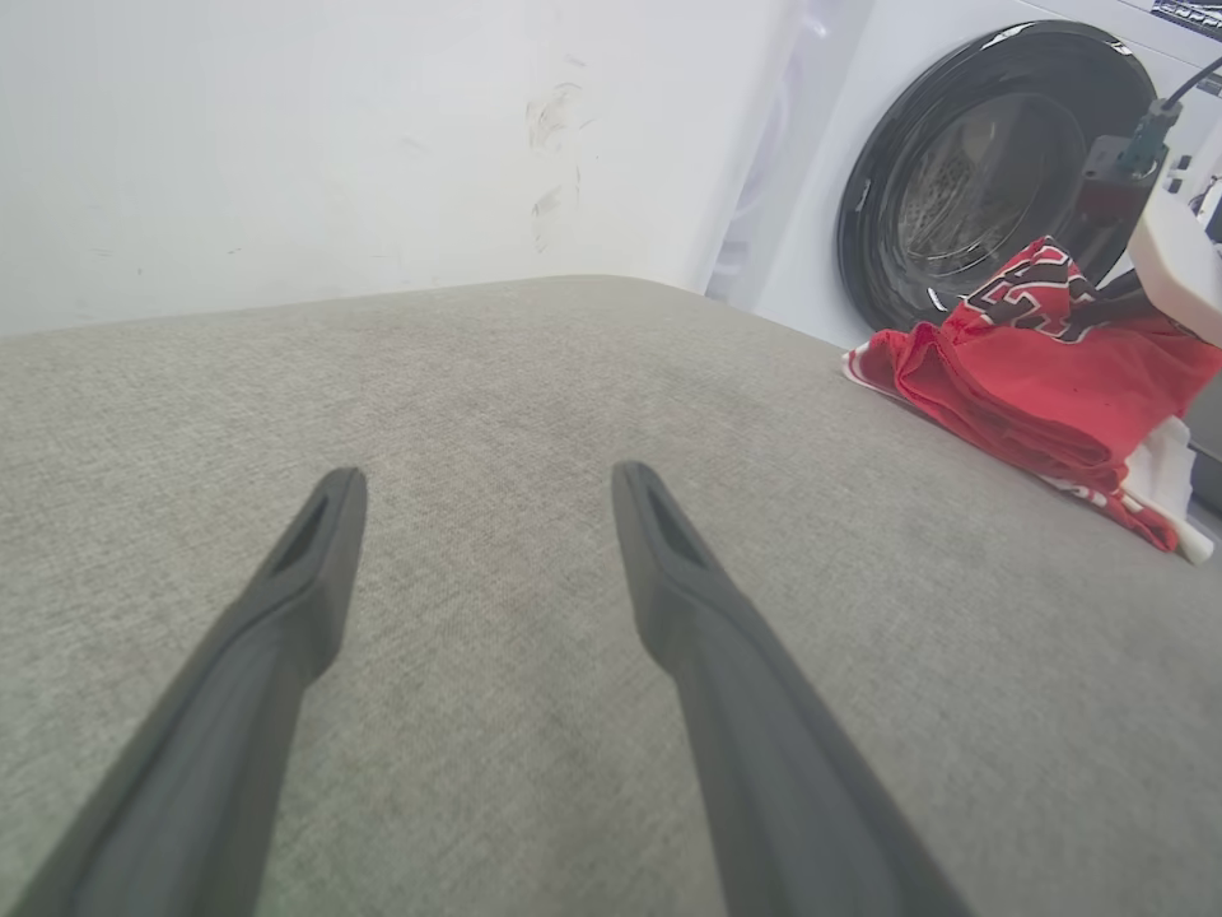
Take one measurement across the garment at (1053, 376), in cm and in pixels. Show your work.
Actual size ~ 9.5 cm
Edge pixels: (1007, 461), (1097, 298)
Size in the image = sqrt((1097 - 1007)**2 + (461 - 298)**2) = 186 px
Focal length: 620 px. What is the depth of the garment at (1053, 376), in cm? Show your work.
Distance = focal length * actual size / size in the image = 620 * 9.5 / 186 = 31.7 cm
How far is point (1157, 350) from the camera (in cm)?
29.2
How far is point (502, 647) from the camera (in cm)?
14.5
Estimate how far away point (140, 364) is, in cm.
23.4
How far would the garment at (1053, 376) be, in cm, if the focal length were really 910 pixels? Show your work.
Distance = focal length * actual size / size in the image = 910 * 9.5 / 186 = 46.5 cm
